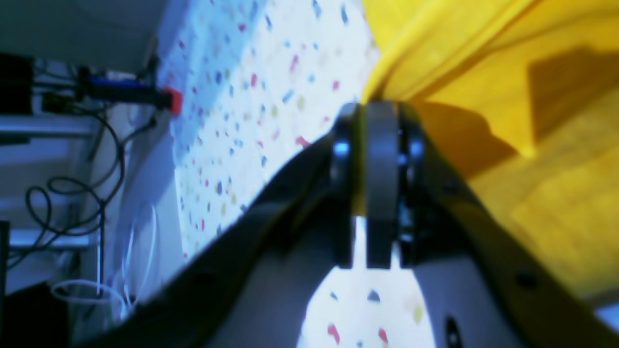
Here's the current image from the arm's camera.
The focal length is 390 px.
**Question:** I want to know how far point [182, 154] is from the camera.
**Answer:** Looks like 0.507m.

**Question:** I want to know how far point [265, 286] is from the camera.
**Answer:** Looks like 0.074m.

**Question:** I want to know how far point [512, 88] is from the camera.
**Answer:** Looks like 0.124m.

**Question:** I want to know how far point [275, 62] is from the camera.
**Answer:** Looks like 0.309m.

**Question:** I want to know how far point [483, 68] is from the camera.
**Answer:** Looks like 0.128m.

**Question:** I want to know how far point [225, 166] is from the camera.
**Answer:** Looks like 0.386m.

